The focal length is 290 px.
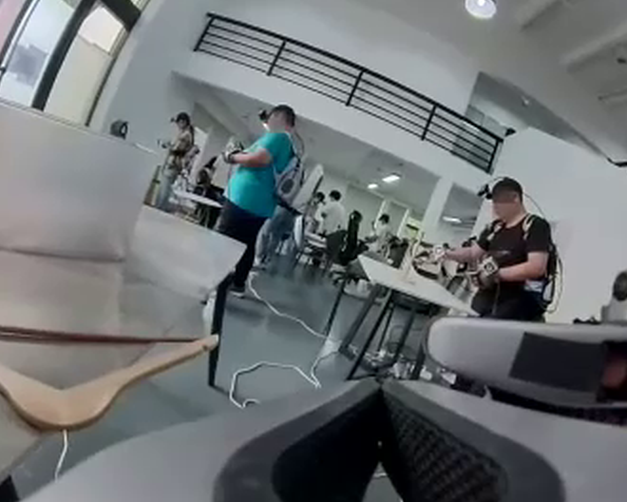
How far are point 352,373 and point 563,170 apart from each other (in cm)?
385.0

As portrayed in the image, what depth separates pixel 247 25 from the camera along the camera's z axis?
4.52 metres

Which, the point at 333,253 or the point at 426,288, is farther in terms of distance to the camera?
the point at 333,253

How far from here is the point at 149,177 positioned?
577 mm

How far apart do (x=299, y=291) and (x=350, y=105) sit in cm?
347.9

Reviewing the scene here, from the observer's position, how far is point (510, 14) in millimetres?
3933

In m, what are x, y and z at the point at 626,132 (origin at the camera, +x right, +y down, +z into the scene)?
(7.869, -3.067, 4.299)

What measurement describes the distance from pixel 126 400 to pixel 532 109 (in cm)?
834.1

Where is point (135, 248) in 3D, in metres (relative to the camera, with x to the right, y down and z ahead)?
(-0.470, -0.004, 0.721)

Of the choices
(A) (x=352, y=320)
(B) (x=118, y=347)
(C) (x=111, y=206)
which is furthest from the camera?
(A) (x=352, y=320)

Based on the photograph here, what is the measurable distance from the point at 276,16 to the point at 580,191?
5.95 metres

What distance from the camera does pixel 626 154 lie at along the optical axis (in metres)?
4.48

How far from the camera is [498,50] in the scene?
4.36 metres

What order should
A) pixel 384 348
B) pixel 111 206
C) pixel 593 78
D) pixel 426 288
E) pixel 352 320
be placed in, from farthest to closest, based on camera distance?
pixel 593 78, pixel 352 320, pixel 384 348, pixel 426 288, pixel 111 206

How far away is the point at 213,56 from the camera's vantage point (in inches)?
179.26

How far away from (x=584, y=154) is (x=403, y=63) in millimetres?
3676

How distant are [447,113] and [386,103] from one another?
1.24 meters

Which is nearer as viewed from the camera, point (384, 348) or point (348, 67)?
point (384, 348)

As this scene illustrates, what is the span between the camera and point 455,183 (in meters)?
4.96

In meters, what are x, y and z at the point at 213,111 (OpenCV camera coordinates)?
(-2.536, -3.371, 6.578)

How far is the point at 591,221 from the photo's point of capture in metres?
2.35

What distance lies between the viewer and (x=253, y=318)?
2.37 meters

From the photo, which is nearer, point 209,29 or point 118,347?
point 118,347
